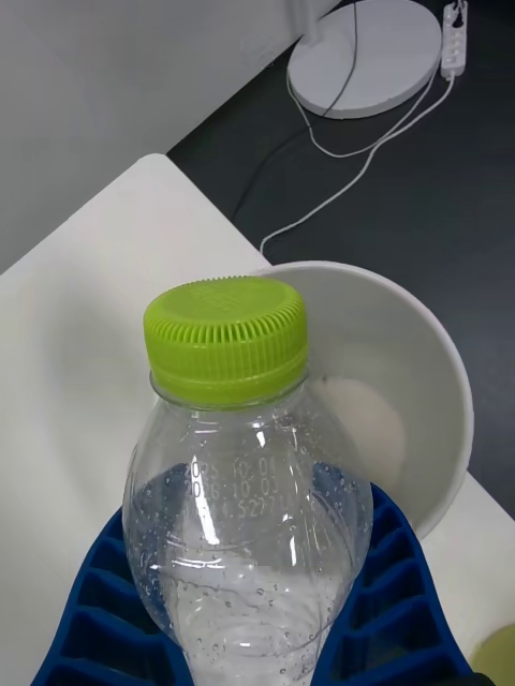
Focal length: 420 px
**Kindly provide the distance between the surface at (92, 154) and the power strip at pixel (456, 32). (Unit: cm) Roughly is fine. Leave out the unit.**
139

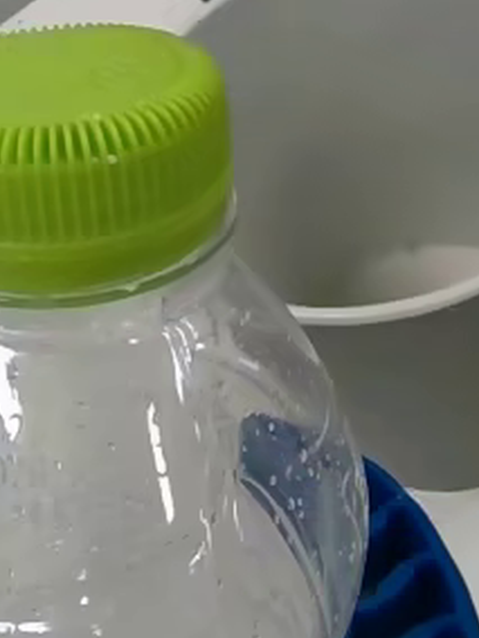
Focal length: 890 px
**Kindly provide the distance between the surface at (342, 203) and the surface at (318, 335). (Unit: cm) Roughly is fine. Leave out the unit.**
23

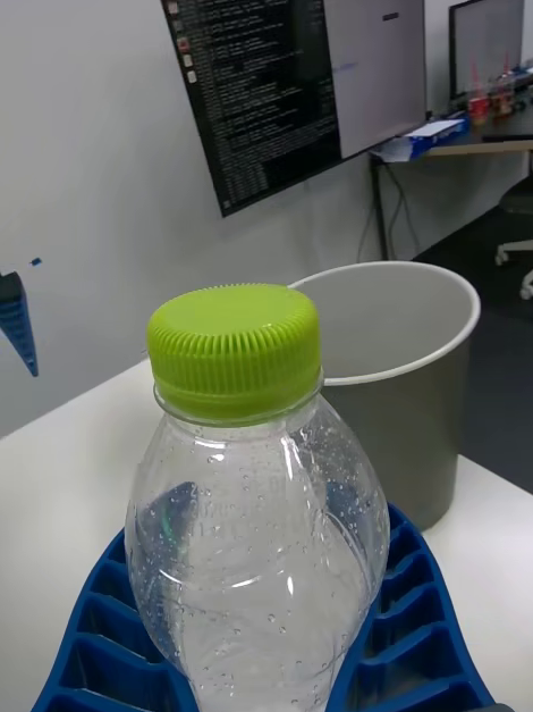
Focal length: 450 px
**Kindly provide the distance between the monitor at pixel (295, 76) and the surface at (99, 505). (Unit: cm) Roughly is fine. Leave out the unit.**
149

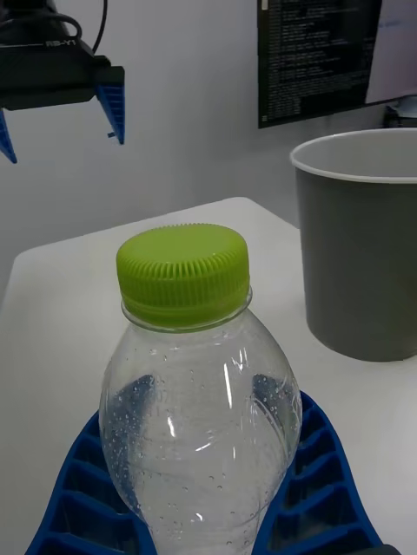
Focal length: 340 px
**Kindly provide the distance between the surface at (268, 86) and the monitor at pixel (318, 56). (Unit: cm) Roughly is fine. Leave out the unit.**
26

